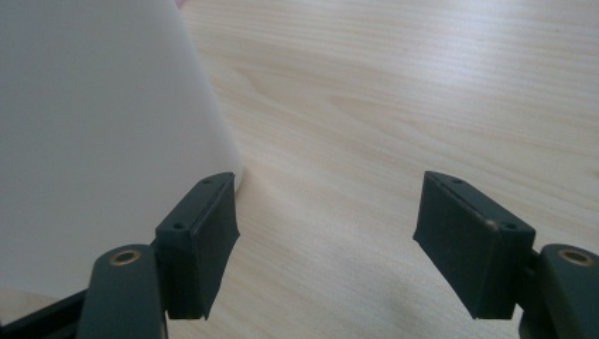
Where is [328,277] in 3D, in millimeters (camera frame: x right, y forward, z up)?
(14, 144, -50)

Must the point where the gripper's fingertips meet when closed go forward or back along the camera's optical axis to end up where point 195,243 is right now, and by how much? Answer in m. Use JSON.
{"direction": "back", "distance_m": 0.046}

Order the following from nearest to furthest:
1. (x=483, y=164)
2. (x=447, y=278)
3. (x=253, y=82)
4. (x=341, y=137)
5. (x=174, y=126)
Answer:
(x=447, y=278)
(x=174, y=126)
(x=483, y=164)
(x=341, y=137)
(x=253, y=82)

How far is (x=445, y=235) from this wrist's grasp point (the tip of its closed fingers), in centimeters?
4.3

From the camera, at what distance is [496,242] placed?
6.8cm

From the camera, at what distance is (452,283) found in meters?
0.084

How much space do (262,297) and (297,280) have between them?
0.018 meters

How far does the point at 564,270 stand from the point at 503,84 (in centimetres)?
17.2

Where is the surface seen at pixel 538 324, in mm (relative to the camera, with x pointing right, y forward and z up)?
(49, 63, -32)

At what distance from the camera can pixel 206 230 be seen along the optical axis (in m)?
0.074

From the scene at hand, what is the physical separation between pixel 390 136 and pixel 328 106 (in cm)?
4.7

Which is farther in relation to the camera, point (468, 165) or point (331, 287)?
point (468, 165)

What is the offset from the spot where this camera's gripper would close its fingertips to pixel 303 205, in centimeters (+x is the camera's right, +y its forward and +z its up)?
(-0.6, 5.5, -1.1)

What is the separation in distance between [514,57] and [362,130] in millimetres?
120

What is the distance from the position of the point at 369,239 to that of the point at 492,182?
0.234 ft

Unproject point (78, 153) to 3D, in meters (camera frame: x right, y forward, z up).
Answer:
(-0.075, 0.104, 0.006)

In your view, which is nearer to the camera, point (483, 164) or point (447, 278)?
point (447, 278)

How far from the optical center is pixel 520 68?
199mm

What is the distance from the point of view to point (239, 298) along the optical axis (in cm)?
14.5

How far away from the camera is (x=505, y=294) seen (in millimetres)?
72

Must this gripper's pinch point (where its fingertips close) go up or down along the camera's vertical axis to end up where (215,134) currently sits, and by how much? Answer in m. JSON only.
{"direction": "up", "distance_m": 0.026}

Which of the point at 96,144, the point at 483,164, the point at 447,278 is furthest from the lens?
the point at 483,164

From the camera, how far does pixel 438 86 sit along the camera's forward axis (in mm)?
200

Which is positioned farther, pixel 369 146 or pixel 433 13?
pixel 433 13

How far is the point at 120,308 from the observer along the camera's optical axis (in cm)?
5.0

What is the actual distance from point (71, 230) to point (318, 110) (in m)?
0.148

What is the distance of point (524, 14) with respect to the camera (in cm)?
22.9
